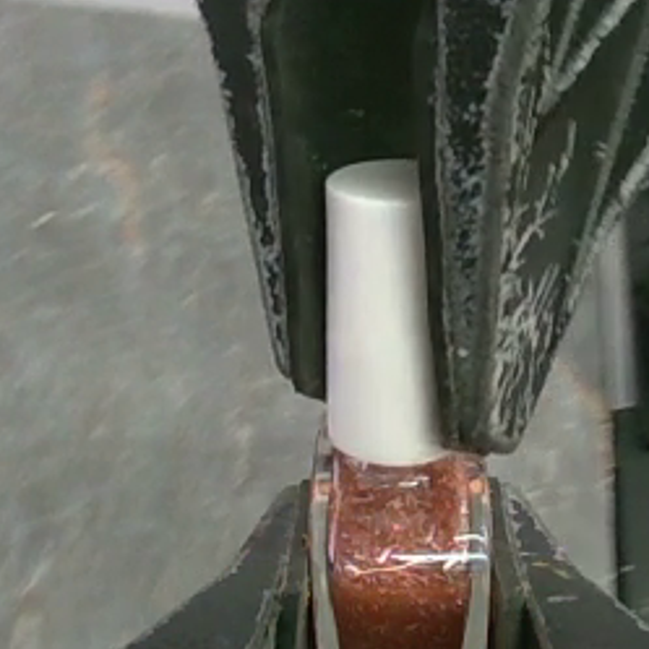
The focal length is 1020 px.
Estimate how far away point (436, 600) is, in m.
0.111
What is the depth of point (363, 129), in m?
0.111
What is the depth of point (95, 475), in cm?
47.3
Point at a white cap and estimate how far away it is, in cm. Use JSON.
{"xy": [381, 366], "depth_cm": 10.7}
